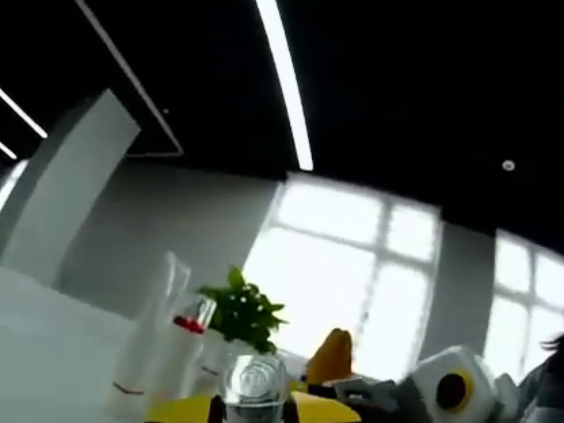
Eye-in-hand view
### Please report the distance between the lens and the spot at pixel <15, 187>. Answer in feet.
6.4

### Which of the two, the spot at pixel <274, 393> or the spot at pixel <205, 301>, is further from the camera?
spot at pixel <205, 301>

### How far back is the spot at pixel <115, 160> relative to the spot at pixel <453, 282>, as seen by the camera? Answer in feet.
1.5

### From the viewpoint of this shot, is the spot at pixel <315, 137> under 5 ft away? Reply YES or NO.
NO

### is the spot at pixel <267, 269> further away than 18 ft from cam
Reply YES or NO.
NO

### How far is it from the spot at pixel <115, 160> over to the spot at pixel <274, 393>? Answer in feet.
10.6

